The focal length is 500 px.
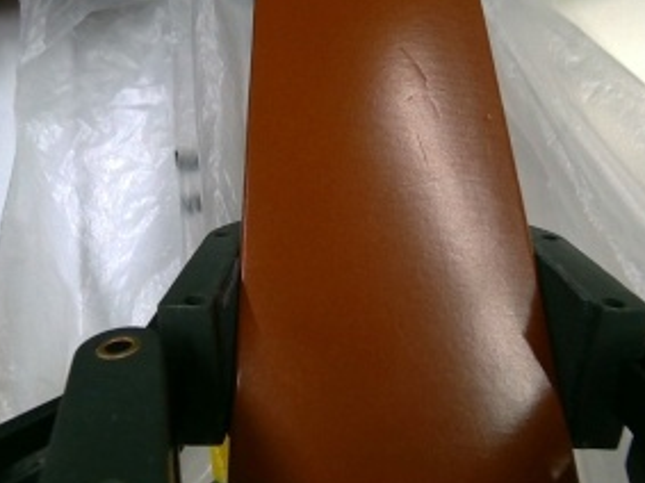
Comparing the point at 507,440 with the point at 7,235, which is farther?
the point at 7,235

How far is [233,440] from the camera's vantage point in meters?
0.076

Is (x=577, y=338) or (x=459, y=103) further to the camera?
(x=459, y=103)

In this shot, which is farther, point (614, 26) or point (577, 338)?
point (614, 26)

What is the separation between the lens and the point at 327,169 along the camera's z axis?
0.310 feet

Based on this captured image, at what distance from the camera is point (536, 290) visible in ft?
0.275

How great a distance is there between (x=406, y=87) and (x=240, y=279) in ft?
0.177

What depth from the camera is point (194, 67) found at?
0.217m

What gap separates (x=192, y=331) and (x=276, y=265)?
0.020 m

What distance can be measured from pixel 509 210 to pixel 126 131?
0.168 metres

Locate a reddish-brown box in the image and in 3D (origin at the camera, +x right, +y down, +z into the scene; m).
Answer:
(379, 231), at (0.010, -0.002, 0.089)

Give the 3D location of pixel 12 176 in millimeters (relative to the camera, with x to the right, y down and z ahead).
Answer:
(-124, -26, 201)

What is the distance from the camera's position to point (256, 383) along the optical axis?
7.9 cm

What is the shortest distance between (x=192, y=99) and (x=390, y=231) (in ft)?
0.492

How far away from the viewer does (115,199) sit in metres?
0.192

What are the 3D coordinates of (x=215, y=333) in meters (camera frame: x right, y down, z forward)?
(-0.016, 0.014, 0.073)

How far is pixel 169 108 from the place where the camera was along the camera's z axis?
0.690 ft

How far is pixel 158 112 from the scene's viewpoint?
0.210m
